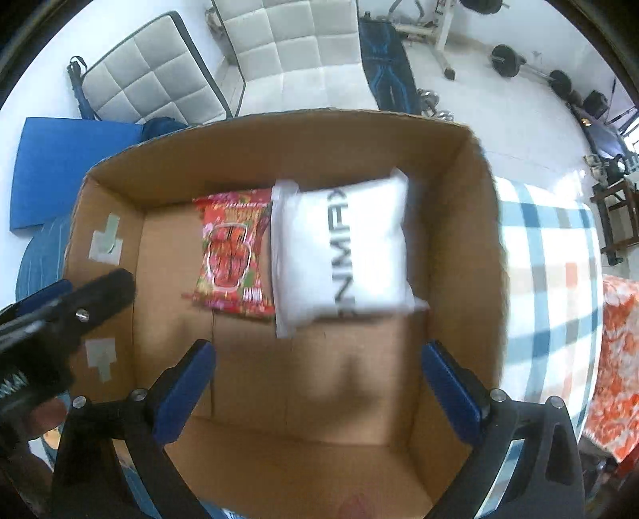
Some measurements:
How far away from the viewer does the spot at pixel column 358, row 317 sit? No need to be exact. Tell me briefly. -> Approximately 0.21 meters.
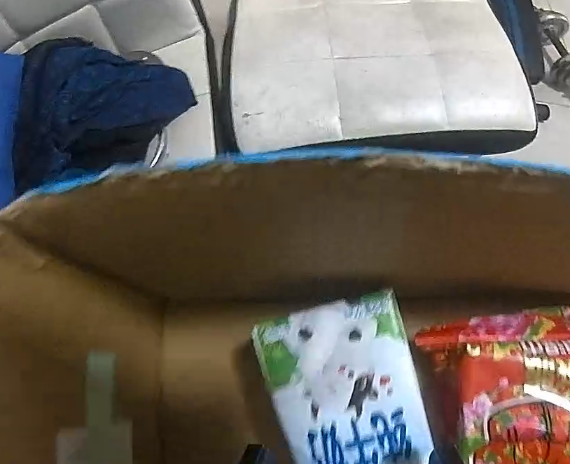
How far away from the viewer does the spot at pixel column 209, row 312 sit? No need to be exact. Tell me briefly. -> Approximately 0.17 meters.
